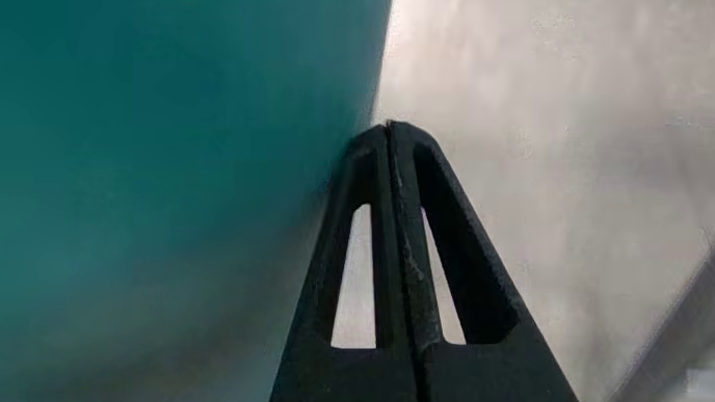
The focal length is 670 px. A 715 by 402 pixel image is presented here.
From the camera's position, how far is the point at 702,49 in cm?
139.6

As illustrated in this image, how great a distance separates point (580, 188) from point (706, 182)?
0.22 meters

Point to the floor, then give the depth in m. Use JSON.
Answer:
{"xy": [582, 54], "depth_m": 1.360}

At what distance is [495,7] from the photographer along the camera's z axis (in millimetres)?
1463

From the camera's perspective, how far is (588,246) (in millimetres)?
1032

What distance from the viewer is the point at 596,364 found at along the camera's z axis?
901 mm

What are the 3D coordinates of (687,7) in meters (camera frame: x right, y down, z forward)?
(0.736, -0.431, 1.498)

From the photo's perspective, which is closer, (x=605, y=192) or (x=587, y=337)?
(x=587, y=337)

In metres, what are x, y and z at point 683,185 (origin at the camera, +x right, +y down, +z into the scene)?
(0.540, -0.026, 1.128)

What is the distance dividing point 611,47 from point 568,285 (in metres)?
0.63

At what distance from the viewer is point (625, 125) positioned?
1.22 m

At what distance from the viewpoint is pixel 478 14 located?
1.44 m

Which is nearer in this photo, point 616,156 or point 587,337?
point 587,337

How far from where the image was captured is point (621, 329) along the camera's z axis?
3.080 ft

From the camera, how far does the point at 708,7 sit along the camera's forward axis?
59.12 inches

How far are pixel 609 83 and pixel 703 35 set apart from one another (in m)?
0.30

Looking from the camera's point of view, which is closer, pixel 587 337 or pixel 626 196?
pixel 587 337

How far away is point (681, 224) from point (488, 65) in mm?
466
